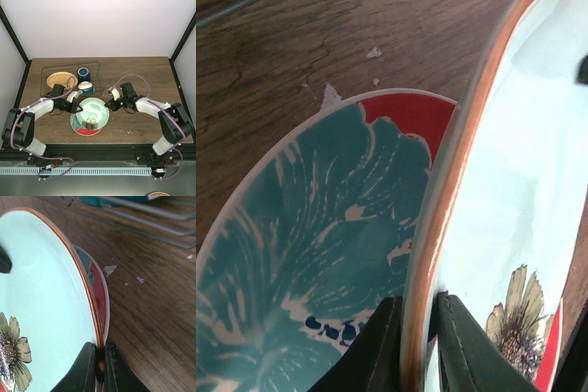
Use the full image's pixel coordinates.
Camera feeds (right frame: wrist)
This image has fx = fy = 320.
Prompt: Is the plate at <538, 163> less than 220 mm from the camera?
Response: yes

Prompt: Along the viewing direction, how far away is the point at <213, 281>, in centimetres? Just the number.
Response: 10.5

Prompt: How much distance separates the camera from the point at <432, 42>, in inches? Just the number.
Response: 8.1

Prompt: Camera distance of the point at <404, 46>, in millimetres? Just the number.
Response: 192

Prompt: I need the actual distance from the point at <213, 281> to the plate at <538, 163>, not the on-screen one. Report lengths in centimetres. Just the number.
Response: 14.5

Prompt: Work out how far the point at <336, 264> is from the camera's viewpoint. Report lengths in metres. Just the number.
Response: 0.141

